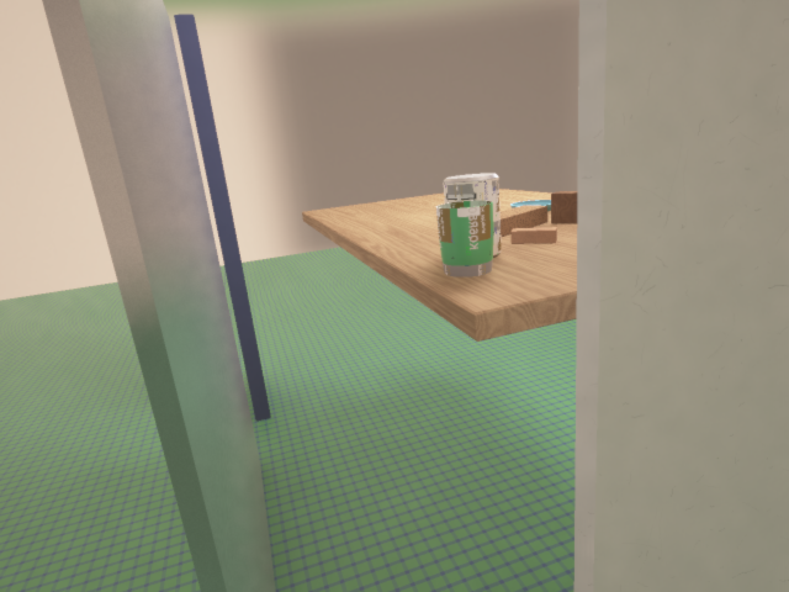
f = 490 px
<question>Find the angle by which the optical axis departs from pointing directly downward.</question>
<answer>~73°</answer>
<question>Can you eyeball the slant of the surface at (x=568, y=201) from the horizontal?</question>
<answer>~90°</answer>
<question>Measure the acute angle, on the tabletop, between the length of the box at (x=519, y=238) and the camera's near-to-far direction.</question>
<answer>~67°</answer>
